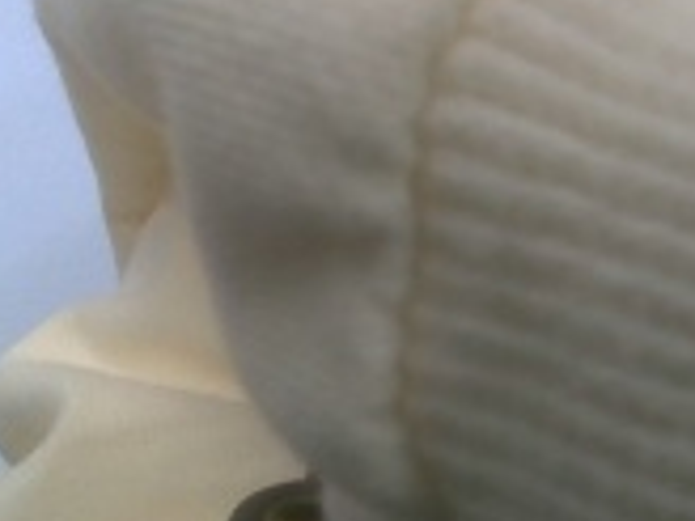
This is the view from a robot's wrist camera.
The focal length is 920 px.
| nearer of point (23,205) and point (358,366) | Point (358,366). |
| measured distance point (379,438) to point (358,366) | 0.5 cm. |
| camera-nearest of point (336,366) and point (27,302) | Point (336,366). |
